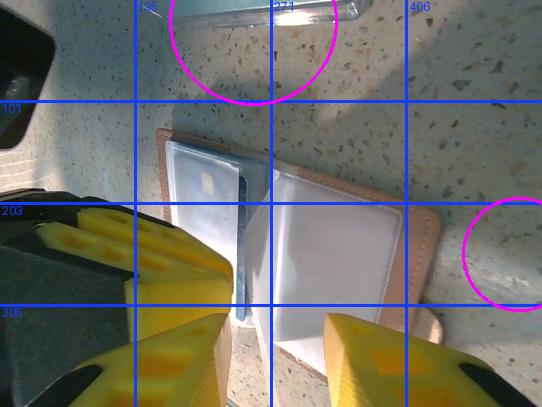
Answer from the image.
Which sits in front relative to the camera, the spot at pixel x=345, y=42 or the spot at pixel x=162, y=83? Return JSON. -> {"answer": "spot at pixel x=345, y=42"}
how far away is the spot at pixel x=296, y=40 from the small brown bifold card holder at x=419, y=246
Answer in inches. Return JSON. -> {"answer_in": 3.6}
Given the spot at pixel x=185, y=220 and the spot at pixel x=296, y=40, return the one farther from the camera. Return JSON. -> {"answer": "spot at pixel x=185, y=220"}
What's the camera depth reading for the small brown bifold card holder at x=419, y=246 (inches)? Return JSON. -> {"answer_in": 4.8}
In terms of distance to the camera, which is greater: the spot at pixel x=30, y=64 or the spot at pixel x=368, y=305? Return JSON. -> {"answer": "spot at pixel x=368, y=305"}
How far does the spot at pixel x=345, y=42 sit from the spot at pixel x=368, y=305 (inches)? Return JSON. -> {"answer_in": 4.2}
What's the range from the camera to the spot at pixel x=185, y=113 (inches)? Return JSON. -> {"answer_in": 7.2}
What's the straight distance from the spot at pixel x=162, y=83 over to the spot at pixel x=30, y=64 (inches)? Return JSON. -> {"answer_in": 3.3}
